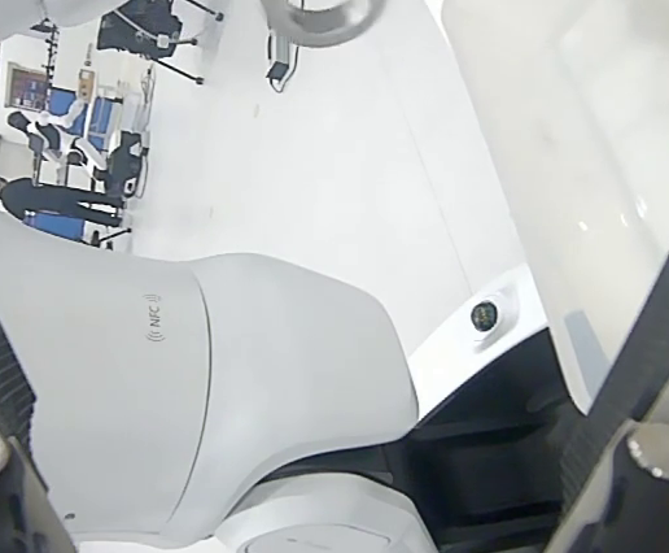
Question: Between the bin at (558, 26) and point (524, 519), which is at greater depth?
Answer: point (524, 519)

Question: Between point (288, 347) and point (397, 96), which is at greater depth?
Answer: point (397, 96)

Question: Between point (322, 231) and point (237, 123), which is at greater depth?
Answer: point (237, 123)

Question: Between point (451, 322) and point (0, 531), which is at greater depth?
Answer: point (451, 322)

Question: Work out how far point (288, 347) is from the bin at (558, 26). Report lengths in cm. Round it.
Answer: 30 centimeters

